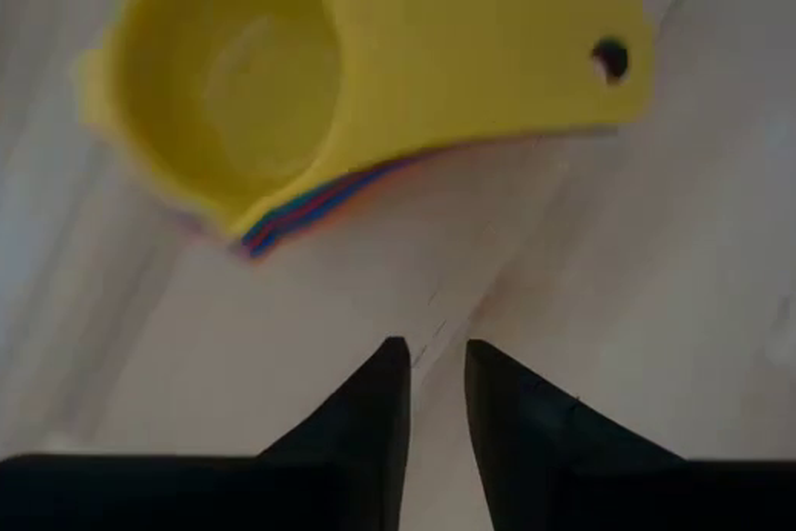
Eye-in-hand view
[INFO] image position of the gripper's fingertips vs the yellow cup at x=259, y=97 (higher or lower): lower
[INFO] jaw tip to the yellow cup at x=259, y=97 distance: 0.093 m
